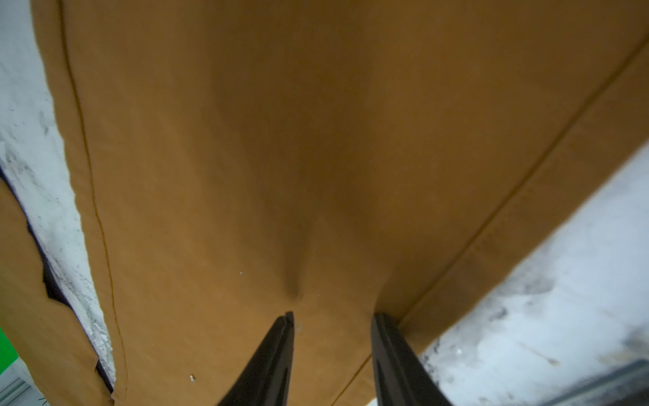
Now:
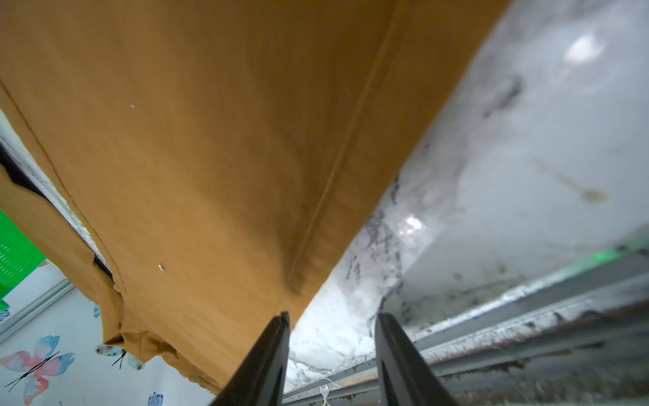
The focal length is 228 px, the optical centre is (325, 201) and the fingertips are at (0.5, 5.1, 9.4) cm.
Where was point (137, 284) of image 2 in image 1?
[144, 392]
